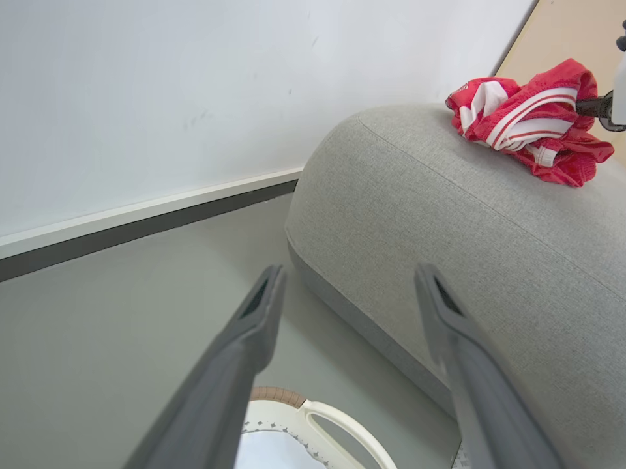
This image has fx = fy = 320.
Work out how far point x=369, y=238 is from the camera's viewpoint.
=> Point x=369, y=238 is at a depth of 40.7 centimeters.
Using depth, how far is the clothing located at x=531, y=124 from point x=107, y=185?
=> In the real scene, the clothing located at x=531, y=124 and point x=107, y=185 are separated by 56.9 centimeters, point to point.
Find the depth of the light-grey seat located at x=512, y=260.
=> From the lens, the light-grey seat located at x=512, y=260 is about 31.8 centimeters away.
